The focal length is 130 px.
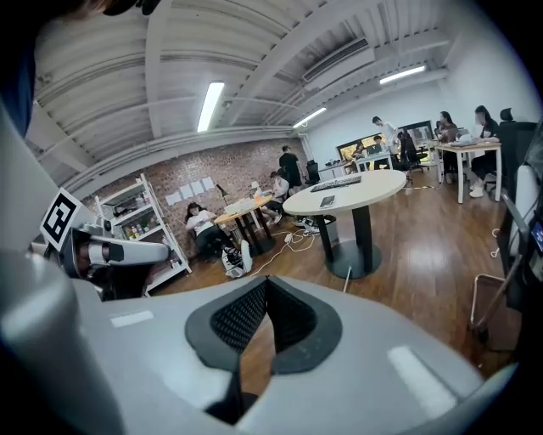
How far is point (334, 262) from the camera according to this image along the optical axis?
3.689 feet

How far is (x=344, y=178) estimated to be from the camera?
3.363 feet

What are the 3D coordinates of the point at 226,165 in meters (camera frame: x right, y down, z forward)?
(-0.994, -1.167, 3.007)

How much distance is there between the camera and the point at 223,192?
202.6cm

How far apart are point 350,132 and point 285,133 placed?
2.196 metres

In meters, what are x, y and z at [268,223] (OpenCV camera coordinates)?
(0.029, 0.256, 2.883)

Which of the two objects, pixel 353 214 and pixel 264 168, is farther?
pixel 264 168

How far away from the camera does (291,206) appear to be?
0.905 metres

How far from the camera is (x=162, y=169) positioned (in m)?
2.156

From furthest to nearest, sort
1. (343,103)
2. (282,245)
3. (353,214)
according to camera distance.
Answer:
(343,103) > (282,245) > (353,214)

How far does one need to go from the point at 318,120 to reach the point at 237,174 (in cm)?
316.5

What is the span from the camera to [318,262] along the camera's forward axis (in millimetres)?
1220

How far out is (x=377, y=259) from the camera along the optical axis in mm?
884

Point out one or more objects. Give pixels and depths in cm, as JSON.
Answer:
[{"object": "handle", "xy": [346, 275], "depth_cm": 92.1}]

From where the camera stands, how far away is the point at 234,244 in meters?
2.560

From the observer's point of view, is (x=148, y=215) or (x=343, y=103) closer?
(x=148, y=215)

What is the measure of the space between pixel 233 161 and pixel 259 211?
184.6 centimetres

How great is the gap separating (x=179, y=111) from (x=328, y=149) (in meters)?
4.500
